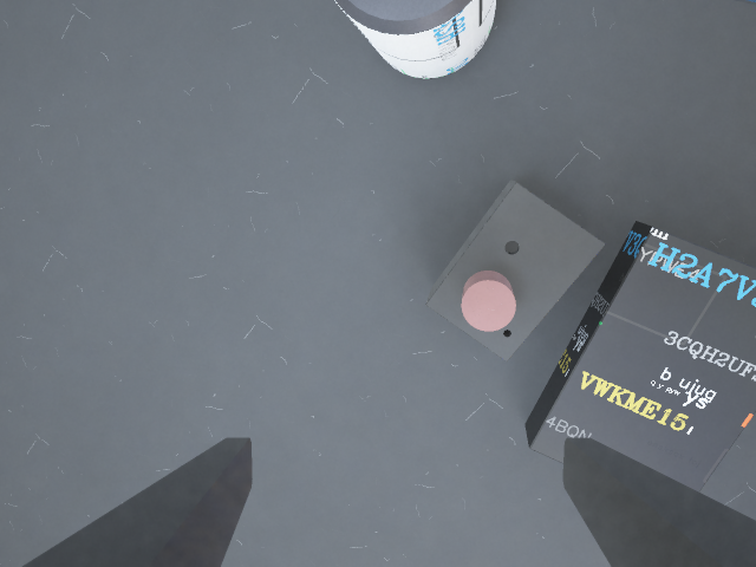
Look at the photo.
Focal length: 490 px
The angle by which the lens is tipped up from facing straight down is 17°.
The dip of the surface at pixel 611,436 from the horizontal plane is 0°.
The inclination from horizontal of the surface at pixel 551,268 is 0°.
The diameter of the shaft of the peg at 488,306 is 3 centimeters.
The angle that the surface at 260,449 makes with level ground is 0°.
